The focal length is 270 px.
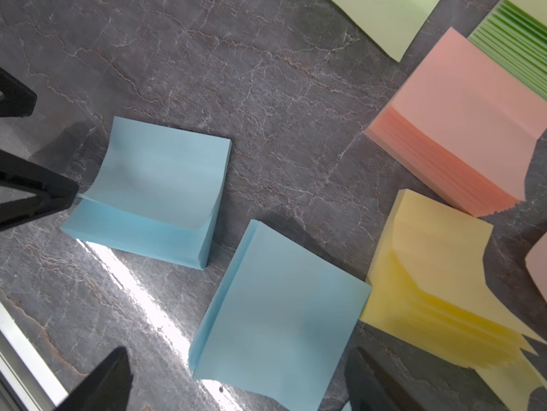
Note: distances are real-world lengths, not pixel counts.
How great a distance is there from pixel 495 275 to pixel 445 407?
7.7 cm

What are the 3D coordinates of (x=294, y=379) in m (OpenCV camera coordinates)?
(0.011, 0.091, 0.156)

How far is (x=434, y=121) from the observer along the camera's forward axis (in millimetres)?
171

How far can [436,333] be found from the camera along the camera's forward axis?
0.137 metres

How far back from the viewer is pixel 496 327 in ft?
0.432

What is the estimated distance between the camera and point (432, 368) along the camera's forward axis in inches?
6.88

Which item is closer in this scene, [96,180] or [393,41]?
[96,180]

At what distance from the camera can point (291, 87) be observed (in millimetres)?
189

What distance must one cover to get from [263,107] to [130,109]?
9.2 cm

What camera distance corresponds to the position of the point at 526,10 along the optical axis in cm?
19.8

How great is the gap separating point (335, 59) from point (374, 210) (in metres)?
0.098

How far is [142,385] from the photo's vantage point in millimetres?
159

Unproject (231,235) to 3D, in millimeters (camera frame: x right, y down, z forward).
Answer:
(-28, 18, 174)

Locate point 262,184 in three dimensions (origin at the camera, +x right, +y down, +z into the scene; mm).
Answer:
(-8, -13, 180)

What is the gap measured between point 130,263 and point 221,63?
0.140 m

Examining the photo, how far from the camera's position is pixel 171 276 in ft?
0.551

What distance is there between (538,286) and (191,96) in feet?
0.780

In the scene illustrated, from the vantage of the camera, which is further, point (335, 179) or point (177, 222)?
point (335, 179)

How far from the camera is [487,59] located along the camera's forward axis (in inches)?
7.32

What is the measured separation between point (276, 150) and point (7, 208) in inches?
5.76

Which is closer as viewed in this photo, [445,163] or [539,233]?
[445,163]
